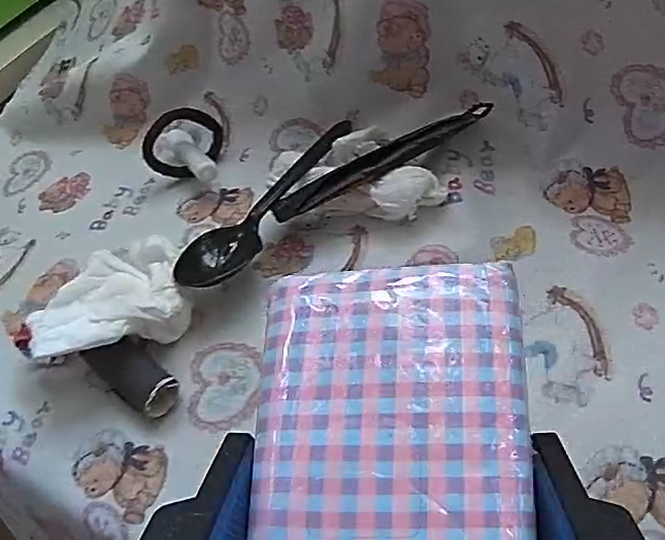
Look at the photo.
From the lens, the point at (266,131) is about thirty-one centimetres away.
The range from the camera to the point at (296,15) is twenty-eight centimetres.
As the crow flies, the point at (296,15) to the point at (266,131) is six centimetres.
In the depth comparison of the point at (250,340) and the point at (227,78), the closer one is the point at (250,340).
